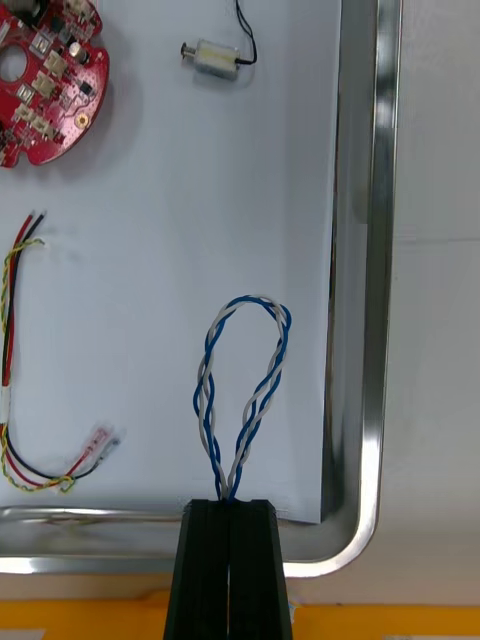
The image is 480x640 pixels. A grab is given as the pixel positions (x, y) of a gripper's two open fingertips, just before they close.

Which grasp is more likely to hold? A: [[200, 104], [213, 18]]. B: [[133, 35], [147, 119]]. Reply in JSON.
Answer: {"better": "A", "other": "misses"}

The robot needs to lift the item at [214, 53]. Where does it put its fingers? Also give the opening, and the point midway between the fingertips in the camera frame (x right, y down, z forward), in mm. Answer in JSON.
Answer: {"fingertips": [[219, 23], [221, 102]], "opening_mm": 36, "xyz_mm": [-6, -128, 196]}

